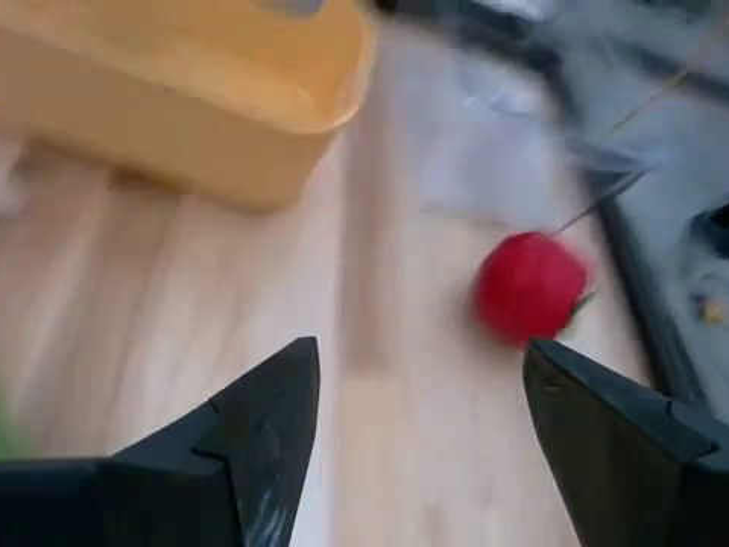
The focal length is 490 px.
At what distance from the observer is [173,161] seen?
263mm

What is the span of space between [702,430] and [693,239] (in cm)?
269.9

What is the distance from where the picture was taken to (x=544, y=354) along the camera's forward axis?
0.094 metres

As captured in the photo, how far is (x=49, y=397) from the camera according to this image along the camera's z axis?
20.6 centimetres

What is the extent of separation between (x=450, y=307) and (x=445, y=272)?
0.027 meters

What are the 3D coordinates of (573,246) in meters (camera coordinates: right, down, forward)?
(0.169, -0.022, 0.392)

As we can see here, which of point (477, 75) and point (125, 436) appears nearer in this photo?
point (125, 436)

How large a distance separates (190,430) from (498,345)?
0.874ft

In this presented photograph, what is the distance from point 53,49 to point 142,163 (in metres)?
0.069

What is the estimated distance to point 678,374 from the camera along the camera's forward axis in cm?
33.0

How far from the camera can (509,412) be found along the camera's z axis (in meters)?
0.284

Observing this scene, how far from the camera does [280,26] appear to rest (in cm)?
32.9

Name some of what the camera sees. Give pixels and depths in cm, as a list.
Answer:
- red tomato [530, 286]: 26.8 cm

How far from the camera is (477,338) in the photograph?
30.5 cm

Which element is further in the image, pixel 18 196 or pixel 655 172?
pixel 655 172

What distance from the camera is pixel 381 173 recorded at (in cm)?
35.7

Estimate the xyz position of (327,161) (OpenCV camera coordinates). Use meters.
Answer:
(-0.025, -0.077, 0.343)

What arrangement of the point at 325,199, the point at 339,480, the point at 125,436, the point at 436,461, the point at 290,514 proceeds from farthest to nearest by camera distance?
the point at 325,199
the point at 436,461
the point at 339,480
the point at 125,436
the point at 290,514
